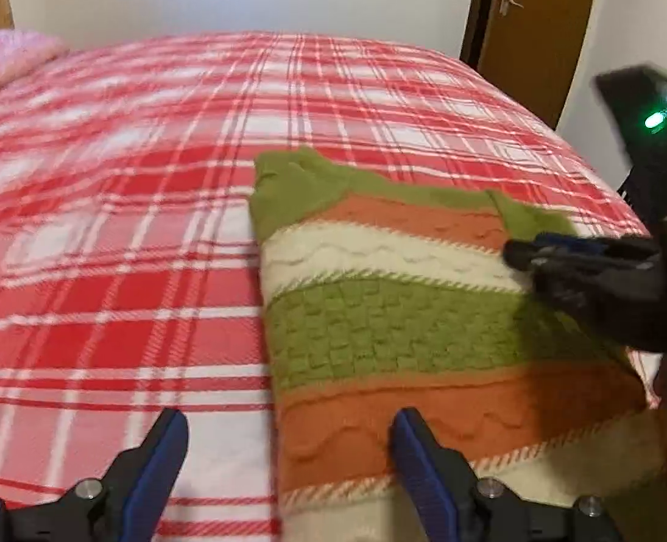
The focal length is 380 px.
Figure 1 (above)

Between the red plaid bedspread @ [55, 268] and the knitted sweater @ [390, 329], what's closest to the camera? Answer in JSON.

{"result": "knitted sweater"}

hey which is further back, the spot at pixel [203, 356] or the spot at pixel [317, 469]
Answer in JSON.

{"result": "spot at pixel [203, 356]"}

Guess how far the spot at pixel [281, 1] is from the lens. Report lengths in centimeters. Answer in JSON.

{"result_cm": 163.6}

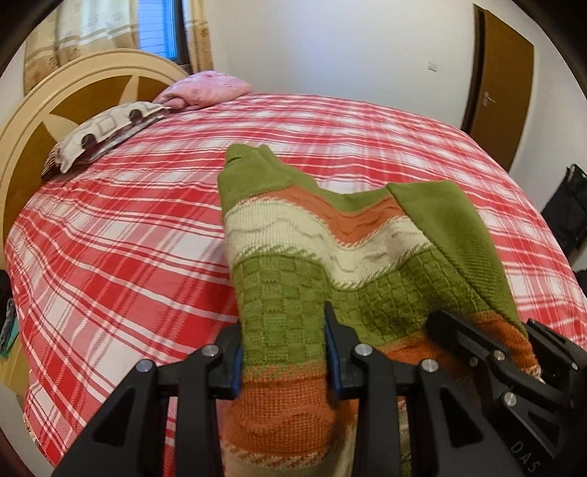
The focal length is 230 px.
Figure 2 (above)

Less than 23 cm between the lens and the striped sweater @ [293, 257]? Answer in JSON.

{"result": true}

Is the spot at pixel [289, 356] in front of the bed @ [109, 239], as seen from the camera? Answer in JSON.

{"result": true}

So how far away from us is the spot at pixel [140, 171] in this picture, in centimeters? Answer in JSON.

{"result_cm": 45.2}

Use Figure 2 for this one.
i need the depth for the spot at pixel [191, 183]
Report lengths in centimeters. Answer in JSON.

{"result_cm": 38.3}

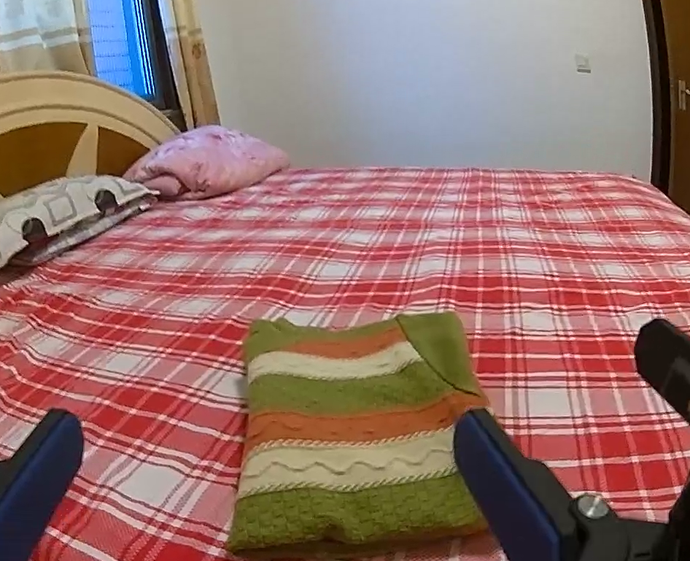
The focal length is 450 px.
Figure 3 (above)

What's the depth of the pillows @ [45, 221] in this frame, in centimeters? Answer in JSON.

{"result_cm": 91.8}

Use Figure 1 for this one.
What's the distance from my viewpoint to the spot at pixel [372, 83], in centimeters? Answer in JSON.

{"result_cm": 59.8}

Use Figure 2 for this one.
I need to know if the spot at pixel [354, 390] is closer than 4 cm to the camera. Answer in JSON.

{"result": false}

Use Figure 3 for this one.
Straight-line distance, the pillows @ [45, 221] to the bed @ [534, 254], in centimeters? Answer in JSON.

{"result_cm": 109.4}

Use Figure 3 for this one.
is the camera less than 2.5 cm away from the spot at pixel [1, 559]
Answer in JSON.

{"result": false}

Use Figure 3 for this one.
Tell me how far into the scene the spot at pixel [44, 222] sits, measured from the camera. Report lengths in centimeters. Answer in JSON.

{"result_cm": 91.2}

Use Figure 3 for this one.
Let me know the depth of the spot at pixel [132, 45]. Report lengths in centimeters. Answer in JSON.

{"result_cm": 183.1}

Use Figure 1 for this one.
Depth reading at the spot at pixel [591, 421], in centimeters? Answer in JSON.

{"result_cm": 13.8}

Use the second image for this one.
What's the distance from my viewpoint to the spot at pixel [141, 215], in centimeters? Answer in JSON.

{"result_cm": 31.9}

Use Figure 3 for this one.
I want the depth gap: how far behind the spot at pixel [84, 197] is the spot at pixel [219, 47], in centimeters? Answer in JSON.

{"result_cm": 115.9}

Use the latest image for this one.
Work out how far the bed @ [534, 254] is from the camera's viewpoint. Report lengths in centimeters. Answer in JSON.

{"result_cm": 75.6}

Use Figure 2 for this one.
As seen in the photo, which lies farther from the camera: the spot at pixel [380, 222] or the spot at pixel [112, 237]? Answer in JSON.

{"result": "spot at pixel [112, 237]"}

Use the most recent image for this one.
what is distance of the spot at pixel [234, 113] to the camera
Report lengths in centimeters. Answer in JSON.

{"result_cm": 239.8}

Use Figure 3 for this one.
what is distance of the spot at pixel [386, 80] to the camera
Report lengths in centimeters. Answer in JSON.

{"result_cm": 230.1}

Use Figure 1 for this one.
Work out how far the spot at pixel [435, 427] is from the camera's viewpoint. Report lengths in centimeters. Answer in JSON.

{"result_cm": 12.4}

